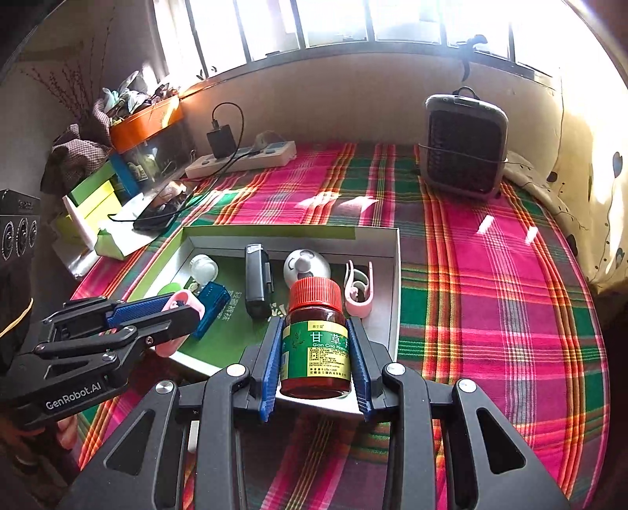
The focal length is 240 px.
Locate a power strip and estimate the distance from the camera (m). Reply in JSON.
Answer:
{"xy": [243, 162], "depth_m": 0.428}

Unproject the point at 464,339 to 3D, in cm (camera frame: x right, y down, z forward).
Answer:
(11.6, 5.8, 15.1)

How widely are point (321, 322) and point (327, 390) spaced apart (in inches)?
1.17

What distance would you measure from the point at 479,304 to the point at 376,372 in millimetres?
150

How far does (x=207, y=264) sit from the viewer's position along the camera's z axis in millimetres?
222

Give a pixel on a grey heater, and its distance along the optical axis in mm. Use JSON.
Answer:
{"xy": [463, 145], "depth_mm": 223}

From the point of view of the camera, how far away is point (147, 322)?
110mm

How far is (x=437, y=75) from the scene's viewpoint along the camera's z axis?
293mm

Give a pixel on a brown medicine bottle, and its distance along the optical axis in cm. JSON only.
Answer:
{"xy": [316, 345], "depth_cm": 9.6}

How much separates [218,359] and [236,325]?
0.113ft

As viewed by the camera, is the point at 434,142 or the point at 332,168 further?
the point at 332,168

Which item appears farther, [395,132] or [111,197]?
[111,197]

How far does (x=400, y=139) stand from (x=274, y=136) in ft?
0.87

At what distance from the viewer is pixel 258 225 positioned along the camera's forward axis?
22.9 cm

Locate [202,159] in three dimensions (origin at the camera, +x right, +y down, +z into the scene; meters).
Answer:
(-0.258, -0.244, 0.491)

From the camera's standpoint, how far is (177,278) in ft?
0.81

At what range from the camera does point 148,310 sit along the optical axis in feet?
0.45

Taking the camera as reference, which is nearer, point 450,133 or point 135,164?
point 450,133

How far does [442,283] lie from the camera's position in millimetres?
189

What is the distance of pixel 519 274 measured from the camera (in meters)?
0.18
